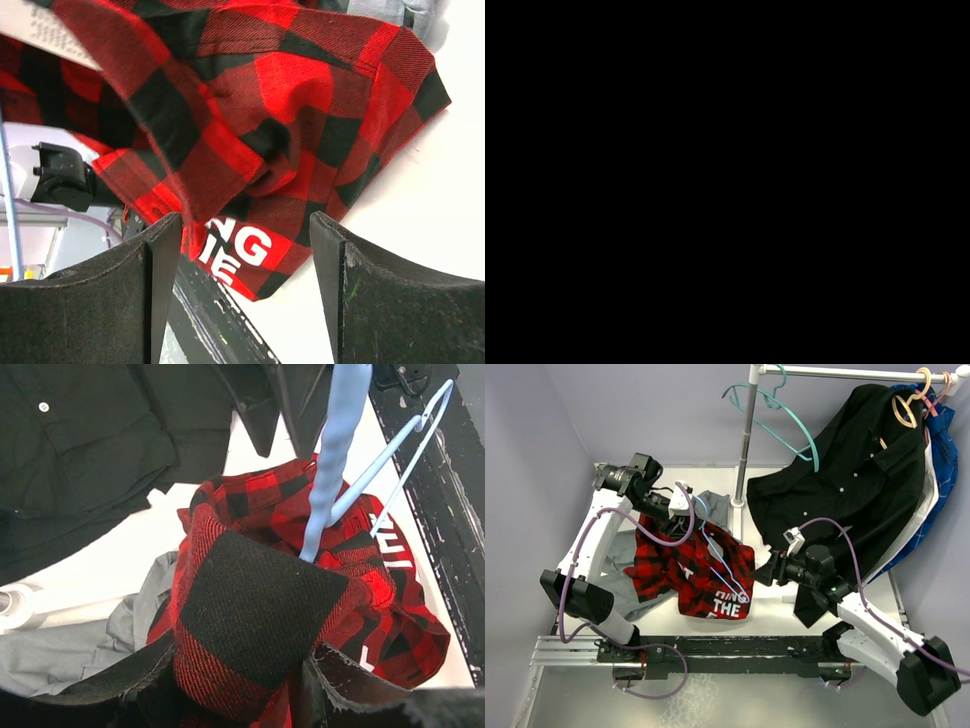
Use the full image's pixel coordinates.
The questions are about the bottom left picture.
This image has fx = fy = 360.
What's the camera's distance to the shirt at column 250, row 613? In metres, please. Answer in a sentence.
From the lens, the shirt at column 250, row 613 is about 0.086 m away.
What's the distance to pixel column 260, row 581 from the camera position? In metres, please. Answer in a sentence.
From the viewpoint of this photo, pixel column 260, row 581 is 0.086 m away.
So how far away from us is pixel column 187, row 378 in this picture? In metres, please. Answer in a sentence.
The distance from the camera to pixel column 187, row 378 comes out to 0.488 m.
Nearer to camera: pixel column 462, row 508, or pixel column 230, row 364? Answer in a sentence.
Between pixel column 230, row 364 and pixel column 462, row 508, the nearer to the camera turns out to be pixel column 230, row 364.
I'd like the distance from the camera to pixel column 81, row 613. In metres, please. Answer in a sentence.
The range from the camera to pixel column 81, row 613 is 0.449 m.
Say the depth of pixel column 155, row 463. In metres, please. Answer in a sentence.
The estimated depth of pixel column 155, row 463 from the camera is 0.479 m.
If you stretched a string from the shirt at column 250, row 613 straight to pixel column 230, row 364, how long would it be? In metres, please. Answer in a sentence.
The direct distance between the shirt at column 250, row 613 and pixel column 230, row 364 works out to 0.303 m.
